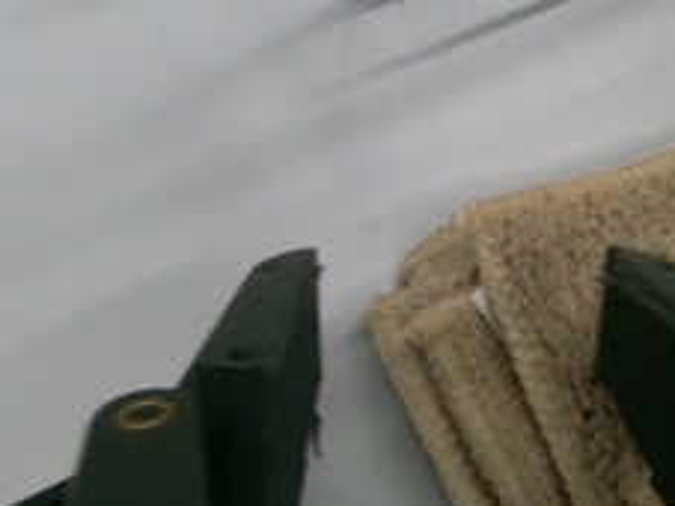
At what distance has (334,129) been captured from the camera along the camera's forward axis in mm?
149

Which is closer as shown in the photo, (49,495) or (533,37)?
(49,495)

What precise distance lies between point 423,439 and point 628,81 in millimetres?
110

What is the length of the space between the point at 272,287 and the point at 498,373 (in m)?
0.036

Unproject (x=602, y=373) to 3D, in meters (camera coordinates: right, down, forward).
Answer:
(0.039, 0.018, 0.092)

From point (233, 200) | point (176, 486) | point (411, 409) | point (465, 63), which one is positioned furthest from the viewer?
point (465, 63)

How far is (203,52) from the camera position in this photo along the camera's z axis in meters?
0.157

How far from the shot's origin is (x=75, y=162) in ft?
0.463

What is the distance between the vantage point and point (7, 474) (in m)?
0.112

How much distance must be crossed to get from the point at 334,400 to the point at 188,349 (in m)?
0.029

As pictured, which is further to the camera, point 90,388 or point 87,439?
point 90,388

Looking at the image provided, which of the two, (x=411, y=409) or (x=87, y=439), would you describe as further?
(x=411, y=409)

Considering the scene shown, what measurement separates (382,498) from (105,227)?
7.6 centimetres

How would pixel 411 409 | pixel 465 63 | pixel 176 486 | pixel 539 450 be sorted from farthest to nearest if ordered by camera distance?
pixel 465 63
pixel 411 409
pixel 539 450
pixel 176 486

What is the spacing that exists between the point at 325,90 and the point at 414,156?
27mm

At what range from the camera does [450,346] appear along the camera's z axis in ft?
0.326

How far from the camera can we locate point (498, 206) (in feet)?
0.342

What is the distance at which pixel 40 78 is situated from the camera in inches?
5.93

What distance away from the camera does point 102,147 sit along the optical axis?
0.471 feet

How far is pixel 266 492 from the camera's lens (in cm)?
7.2

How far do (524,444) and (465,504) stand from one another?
21 mm

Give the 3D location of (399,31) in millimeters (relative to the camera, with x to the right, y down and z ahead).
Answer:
(16, -57, 165)

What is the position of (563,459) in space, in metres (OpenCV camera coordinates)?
(0.032, 0.030, 0.089)
